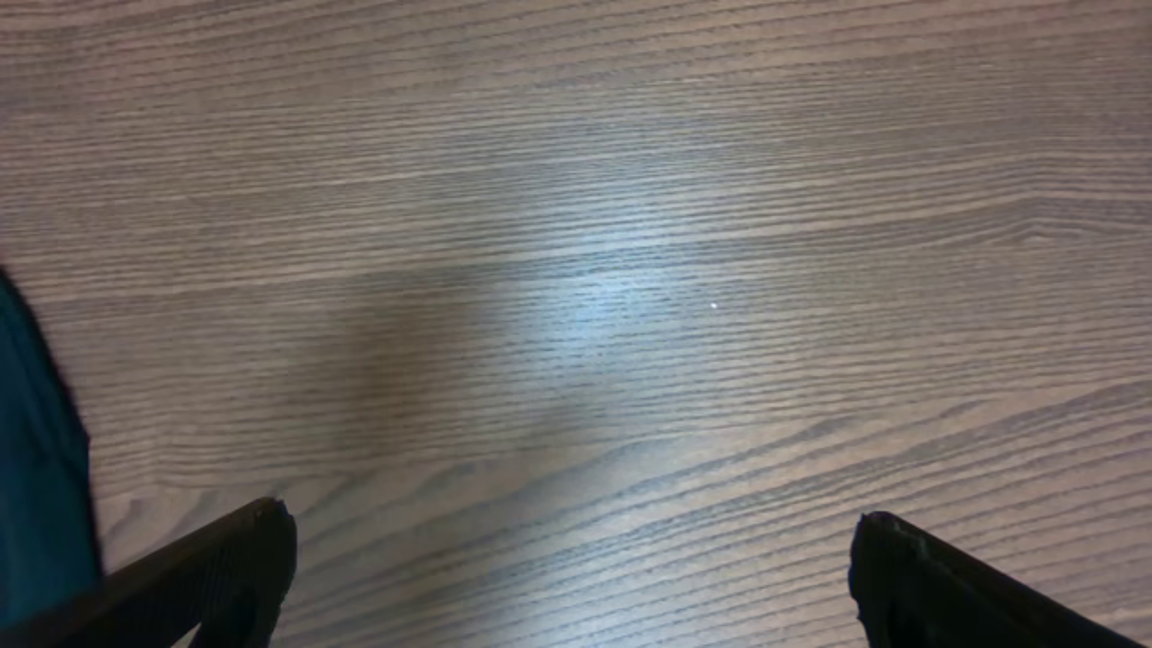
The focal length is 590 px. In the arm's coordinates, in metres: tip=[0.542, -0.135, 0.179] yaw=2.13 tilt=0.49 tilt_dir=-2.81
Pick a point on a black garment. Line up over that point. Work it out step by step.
Black garment: at (49, 555)
Where the gripper would land: (530, 403)
Error right in the picture: about -0.206 m
Error up in the picture: about -0.063 m
Picture right, in the arm's axes = (cos(yaw), sin(yaw)) = (cos(2.13), sin(2.13)) = (-0.531, 0.848)
Picture up, in the arm's axes = (-sin(yaw), cos(yaw)) = (-0.848, -0.531)
Move = error right * picture right + error up * picture up = -0.206 * (-0.531, 0.848) + (-0.063) * (-0.848, -0.531) = (0.163, -0.141) m
Target = tip + move = (0.542, -0.135) + (0.163, -0.141) = (0.705, -0.276) m
Distance to move = sqrt(0.163^2 + (-0.141)^2) = 0.216 m
Already lined up (within 0.02 m)? 0.216 >= 0.02, so no
